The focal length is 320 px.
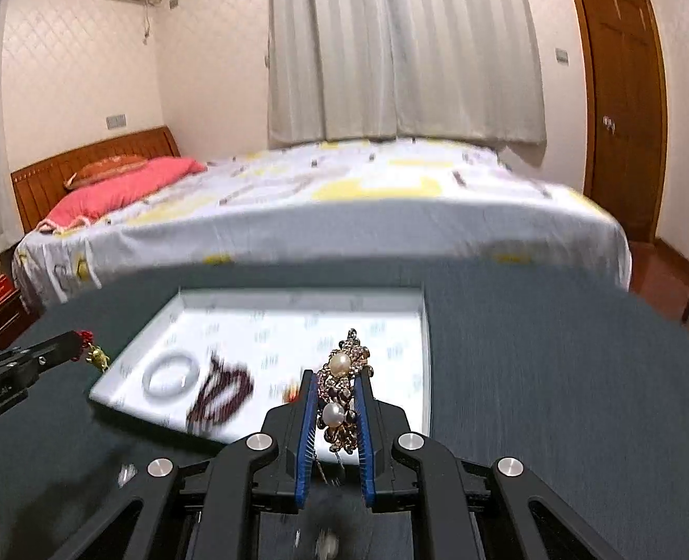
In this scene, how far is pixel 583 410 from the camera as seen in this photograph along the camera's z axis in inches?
8.26

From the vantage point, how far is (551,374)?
256 mm

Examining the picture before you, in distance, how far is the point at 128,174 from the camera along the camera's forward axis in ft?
4.099

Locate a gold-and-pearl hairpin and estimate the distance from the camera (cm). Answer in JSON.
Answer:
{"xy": [343, 380], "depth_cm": 11.9}

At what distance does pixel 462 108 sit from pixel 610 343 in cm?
168.5

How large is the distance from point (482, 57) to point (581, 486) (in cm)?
197.3

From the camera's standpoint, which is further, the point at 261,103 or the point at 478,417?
the point at 261,103

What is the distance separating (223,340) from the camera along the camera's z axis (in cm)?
35.3

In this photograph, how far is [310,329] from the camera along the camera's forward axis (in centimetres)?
35.8

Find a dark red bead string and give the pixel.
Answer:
(224, 389)

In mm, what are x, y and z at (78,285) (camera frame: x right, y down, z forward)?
(-857, 2, 777)

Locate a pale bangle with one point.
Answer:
(172, 376)

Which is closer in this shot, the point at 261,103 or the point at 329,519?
the point at 329,519

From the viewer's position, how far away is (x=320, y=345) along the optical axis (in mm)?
329

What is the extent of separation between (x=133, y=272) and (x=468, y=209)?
0.778 m

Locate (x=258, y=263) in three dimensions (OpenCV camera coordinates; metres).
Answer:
(-0.162, -0.032, 0.597)

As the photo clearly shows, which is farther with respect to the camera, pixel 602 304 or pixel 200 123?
pixel 200 123

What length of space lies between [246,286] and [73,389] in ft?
1.042

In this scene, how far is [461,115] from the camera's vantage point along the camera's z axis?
156.8 cm

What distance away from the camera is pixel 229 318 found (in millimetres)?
393
